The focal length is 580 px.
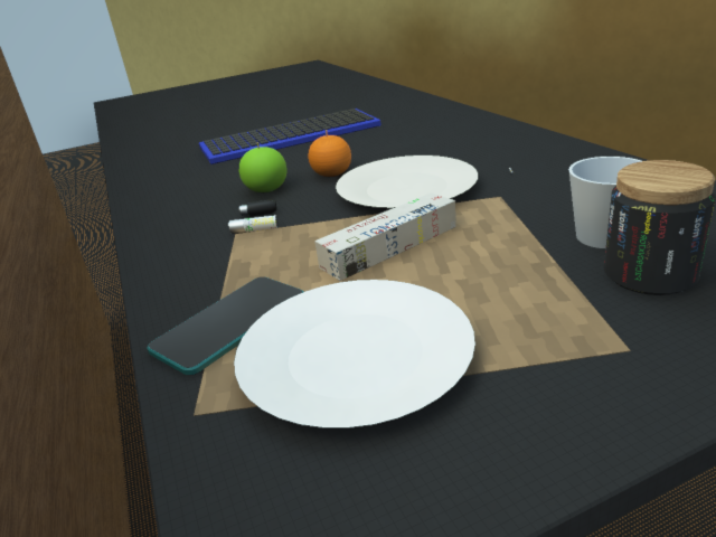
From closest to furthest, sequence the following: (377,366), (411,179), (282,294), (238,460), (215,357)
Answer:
(238,460)
(377,366)
(215,357)
(282,294)
(411,179)

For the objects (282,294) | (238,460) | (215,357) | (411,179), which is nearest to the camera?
(238,460)

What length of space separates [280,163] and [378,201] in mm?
185

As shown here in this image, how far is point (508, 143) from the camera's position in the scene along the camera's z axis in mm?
1009

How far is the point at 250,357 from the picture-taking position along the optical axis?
52.1cm

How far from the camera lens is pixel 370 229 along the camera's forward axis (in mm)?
674

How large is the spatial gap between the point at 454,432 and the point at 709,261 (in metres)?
0.364

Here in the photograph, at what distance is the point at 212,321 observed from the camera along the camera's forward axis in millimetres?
593

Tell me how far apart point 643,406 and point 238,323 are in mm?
371

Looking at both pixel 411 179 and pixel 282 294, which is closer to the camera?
pixel 282 294

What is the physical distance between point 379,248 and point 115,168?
0.720 meters

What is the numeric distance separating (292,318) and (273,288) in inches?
2.97

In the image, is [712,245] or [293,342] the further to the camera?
[712,245]

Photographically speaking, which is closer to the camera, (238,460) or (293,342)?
(238,460)

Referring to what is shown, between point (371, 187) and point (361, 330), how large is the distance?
1.241 feet

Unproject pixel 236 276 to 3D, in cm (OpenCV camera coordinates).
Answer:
(-14.5, 1.0, 68.9)

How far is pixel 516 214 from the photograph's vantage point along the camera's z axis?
0.756 m

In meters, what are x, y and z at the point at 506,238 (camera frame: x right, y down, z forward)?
(0.179, -0.036, 0.697)

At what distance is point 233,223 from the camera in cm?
79.1

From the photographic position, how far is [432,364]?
0.492 metres

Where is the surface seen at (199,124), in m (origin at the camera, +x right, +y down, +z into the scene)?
(-0.383, -0.348, 1.394)

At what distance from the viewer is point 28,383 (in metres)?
0.918

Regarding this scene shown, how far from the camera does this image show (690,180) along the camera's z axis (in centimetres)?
52.0
